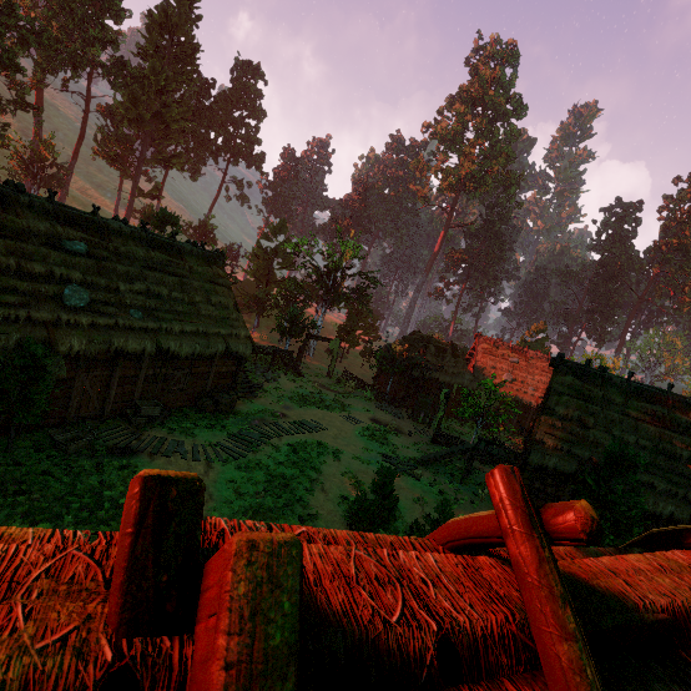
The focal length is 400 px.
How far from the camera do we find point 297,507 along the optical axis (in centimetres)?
1523

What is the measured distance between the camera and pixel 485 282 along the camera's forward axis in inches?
2787

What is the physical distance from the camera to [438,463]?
2255 centimetres

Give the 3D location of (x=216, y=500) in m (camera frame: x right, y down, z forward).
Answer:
(-4.50, 5.44, 14.20)

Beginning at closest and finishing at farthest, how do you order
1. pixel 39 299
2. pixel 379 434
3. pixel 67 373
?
pixel 39 299
pixel 67 373
pixel 379 434

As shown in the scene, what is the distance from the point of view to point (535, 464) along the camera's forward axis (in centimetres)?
1768

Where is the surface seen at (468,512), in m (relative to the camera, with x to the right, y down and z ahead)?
(5.77, 7.80, 18.57)

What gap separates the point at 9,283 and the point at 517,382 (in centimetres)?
3631

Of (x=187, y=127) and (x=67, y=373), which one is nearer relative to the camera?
(x=67, y=373)

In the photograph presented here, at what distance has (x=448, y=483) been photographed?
2050 cm

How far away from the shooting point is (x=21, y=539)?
3.99ft

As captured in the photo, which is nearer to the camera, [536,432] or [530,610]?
[530,610]

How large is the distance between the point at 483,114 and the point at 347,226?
30.7 metres

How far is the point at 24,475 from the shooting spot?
12.0 meters

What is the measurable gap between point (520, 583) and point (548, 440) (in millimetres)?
19021

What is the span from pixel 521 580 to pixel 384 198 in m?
77.6

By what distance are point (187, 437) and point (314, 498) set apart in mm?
6047

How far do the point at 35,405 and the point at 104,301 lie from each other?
501 centimetres

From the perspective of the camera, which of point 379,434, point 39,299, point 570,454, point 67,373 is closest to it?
point 39,299

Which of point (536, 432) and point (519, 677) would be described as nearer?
point (519, 677)

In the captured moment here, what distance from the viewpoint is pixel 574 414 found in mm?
18579

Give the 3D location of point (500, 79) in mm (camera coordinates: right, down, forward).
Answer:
(25615, -43825, 64405)

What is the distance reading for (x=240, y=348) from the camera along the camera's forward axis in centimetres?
2176
